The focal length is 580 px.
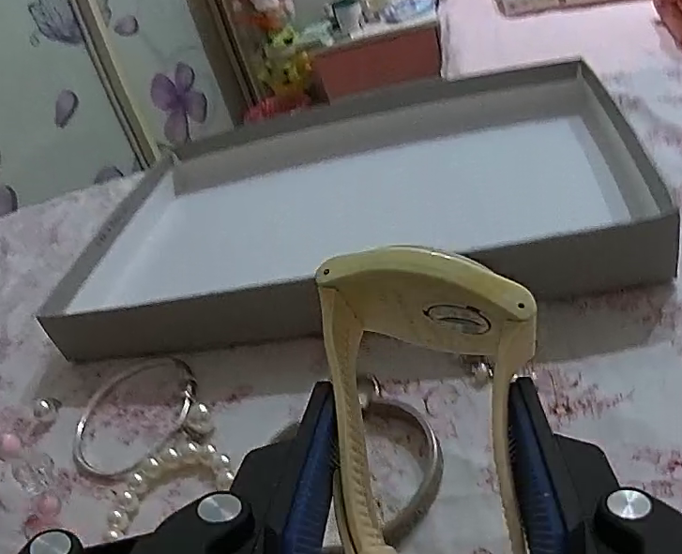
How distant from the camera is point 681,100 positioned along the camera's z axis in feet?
1.094

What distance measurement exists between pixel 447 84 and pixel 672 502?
316mm

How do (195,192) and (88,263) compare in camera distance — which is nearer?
(88,263)

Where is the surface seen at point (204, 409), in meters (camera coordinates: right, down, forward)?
(-0.060, 0.057, 0.244)

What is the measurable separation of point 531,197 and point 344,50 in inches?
70.21

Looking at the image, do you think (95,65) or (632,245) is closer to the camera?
(632,245)

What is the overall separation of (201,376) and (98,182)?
55.00 inches

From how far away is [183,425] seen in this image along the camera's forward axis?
24.5 cm

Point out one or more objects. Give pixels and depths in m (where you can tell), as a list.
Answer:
- thin silver bangle (135, 426)
- white pearl bracelet (163, 483)
- cream-yellow wristwatch (426, 300): 0.122 m

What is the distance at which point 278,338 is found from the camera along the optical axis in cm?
26.9

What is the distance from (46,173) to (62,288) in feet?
3.814

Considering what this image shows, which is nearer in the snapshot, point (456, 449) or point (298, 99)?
point (456, 449)

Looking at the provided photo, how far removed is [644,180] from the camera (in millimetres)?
238

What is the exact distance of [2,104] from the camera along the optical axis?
1162mm

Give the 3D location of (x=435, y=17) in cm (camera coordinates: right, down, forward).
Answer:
(30.3, -88.3, 181.2)

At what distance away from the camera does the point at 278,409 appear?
23.8 cm

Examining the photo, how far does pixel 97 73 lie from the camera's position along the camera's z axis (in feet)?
4.950

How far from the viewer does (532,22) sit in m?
1.516
